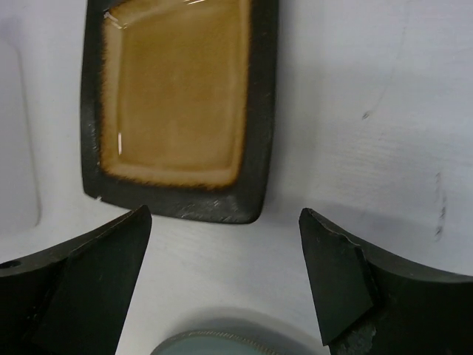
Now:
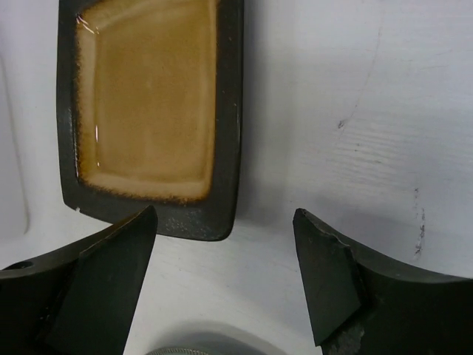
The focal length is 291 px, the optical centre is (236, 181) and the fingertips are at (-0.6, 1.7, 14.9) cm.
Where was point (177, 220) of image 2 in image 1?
[202, 206]
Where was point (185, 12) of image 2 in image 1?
[215, 11]
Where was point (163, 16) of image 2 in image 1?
[192, 13]
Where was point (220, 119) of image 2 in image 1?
[251, 109]
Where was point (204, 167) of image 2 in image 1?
[231, 155]
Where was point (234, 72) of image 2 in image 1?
[267, 65]
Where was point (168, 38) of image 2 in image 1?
[197, 34]
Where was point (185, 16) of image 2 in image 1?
[215, 14]
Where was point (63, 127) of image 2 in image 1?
[86, 118]
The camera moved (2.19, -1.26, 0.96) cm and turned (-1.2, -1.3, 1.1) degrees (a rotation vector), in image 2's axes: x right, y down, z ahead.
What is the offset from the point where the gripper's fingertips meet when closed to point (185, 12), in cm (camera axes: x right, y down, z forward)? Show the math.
Match in image 1: (215, 11)
Lens distortion: small
Corrected for the turn = (215, 11) rotated by (1.2, 1.3, -1.1) degrees = (218, 3)
Parallax in x = 218 - 185 = 33 px
Pixels from centre = 218 - 236 = -18 px
Depth = (focal length × move right - pixels from centre × move ahead) / parallax = (291 × 2.19 - (-18) × 0.96) / 33 = (637.29 - (-17.28)) / 33 = 654.57 / 33 = 19.8 cm
Right of the camera ≈ -3.6 cm
Down from the camera ≈ -11.7 cm
From the fingertips = (right, down, depth) - fingertips = (-3.6, -11.7, 19.8) - (-0.6, 1.7, 14.9) = (-3.0, -13.4, 4.9) cm
Is that point where the fingertips would close? no
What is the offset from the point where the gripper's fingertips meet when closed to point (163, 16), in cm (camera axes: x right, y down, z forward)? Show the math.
Match in image 1: (192, 13)
Lens distortion: small
Corrected for the turn = (192, 13) rotated by (1.2, 1.3, -1.1) degrees = (195, 6)
Parallax in x = 195 - 163 = 32 px
Pixels from centre = 195 - 236 = -41 px
Depth = (focal length × move right - pixels from centre × move ahead) / parallax = (291 × 2.19 - (-41) × 0.96) / 32 = (637.29 - (-39.36)) / 32 = 676.65 / 32 = 21.1 cm
Right of the camera ≈ -5.4 cm
Down from the camera ≈ -12.2 cm
From the fingertips = (right, down, depth) - fingertips = (-5.4, -12.2, 21.1) - (-0.6, 1.7, 14.9) = (-4.8, -13.9, 6.2) cm
Is that point where the fingertips would close? no
